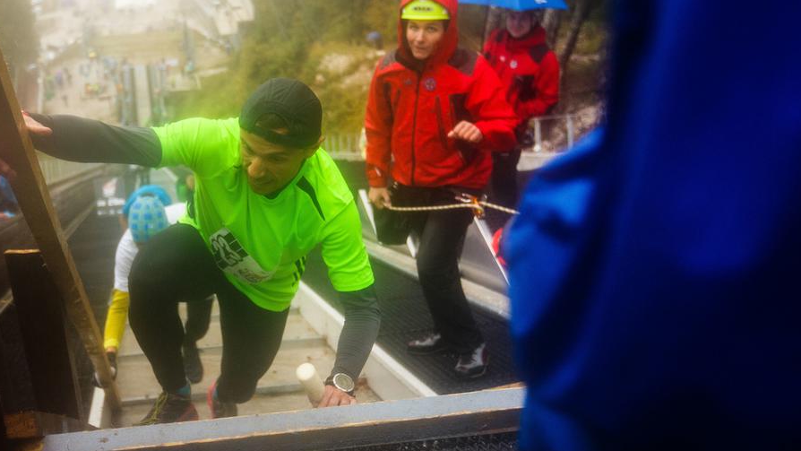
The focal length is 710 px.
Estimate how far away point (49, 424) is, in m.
1.849
